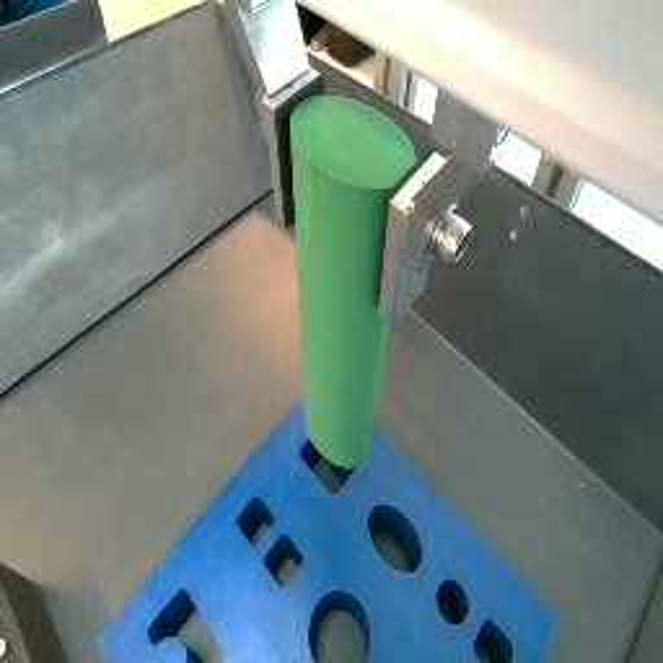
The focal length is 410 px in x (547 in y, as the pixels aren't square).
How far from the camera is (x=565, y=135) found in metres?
0.069

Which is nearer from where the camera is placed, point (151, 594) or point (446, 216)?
point (446, 216)

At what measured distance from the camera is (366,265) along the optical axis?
13.0cm

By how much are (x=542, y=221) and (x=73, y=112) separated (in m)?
0.498

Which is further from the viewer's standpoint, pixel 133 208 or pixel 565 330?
pixel 133 208

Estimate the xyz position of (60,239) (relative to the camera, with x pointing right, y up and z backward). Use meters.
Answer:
(-0.296, 0.077, -0.450)

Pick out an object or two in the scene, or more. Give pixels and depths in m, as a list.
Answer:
- peg (343, 337): 0.152 m

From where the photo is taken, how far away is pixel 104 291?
0.469m

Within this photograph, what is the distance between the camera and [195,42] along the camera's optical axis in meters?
0.524

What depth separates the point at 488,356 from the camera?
421 mm

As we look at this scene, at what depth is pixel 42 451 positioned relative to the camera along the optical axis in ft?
1.287

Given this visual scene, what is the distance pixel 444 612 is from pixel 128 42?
0.567 m

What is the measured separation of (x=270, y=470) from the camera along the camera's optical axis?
33.1 centimetres

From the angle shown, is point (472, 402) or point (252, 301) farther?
point (252, 301)

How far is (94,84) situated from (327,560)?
0.469 meters

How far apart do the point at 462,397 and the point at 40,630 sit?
15.42 inches

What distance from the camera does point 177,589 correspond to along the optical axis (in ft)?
0.947

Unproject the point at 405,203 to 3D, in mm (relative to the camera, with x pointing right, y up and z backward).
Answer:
(21, 25, -106)
